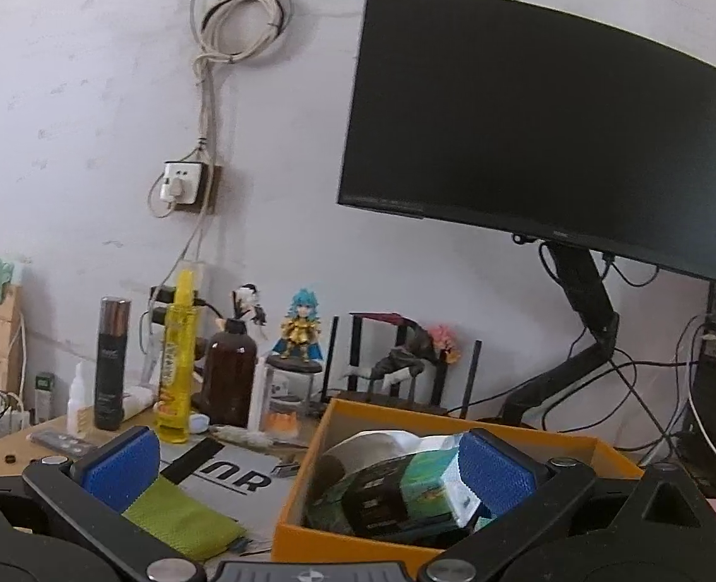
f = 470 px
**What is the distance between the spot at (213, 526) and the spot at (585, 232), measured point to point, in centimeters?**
56.7 cm

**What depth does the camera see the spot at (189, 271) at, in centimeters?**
54.7 cm

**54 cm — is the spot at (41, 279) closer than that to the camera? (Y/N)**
N

